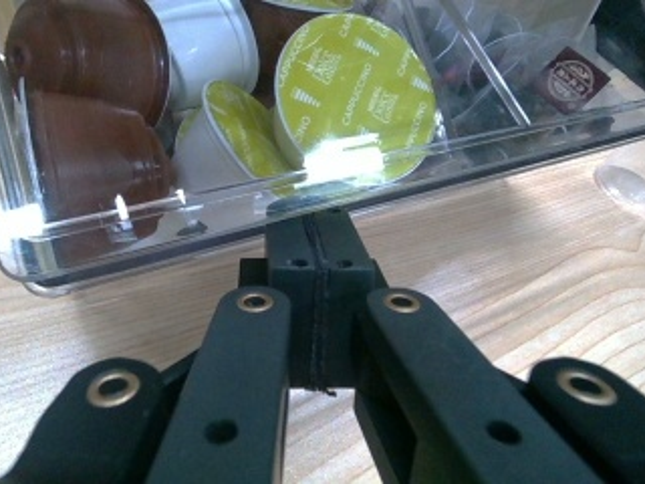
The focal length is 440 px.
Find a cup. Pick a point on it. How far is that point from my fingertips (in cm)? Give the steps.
Where the fingertips would meet: at (293, 223), depth ≈ 10.8 cm
Cup: at (204, 25), depth ≈ 14.5 cm
Forward = object depth − fingertip depth = 14.5 − 10.8 = 3.7 cm
Right of the fingertips ≈ -2.8 cm
Down from the fingertips ≈ -6.7 cm
Straight-line distance = √(forward² + right² + down²) = √(3.7² + (-2.8)² + (-6.7)²) = 8.1 cm
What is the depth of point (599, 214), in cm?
26.5
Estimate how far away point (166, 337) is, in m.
0.170
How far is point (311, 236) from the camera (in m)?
0.101
